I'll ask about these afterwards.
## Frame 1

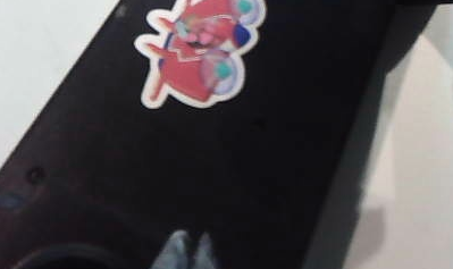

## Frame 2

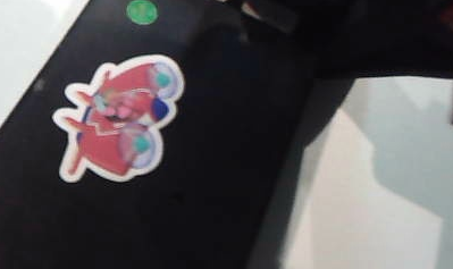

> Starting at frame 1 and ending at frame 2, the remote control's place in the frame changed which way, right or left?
Left.
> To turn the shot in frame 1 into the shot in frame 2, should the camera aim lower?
No.
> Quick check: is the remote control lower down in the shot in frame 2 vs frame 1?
Yes.
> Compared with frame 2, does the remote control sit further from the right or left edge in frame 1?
Left.
